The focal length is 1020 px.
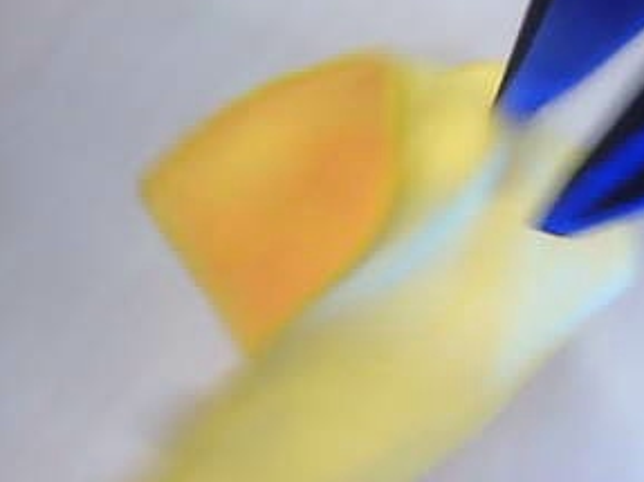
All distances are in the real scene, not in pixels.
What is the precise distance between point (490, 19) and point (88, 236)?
0.22 meters

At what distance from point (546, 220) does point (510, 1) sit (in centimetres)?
31.1

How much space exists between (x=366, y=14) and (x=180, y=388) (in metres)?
0.21

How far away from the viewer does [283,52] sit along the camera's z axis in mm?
465

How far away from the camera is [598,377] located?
0.39m

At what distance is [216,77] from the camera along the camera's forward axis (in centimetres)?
45.1

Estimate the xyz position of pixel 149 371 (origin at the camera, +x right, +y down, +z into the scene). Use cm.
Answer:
(-6.1, 4.6, 36.8)

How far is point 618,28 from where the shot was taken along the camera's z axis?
22.5 cm

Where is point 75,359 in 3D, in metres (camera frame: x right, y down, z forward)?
(-0.086, 0.042, 0.368)

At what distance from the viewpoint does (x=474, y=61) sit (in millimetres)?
477

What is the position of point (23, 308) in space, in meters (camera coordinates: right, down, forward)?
(-0.106, 0.025, 0.377)

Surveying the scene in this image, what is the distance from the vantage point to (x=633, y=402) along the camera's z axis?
384 mm

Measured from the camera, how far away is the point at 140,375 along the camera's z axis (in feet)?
1.21

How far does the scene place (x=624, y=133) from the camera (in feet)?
0.63

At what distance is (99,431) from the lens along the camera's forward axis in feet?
1.16

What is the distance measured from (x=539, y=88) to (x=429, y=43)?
9.84 inches
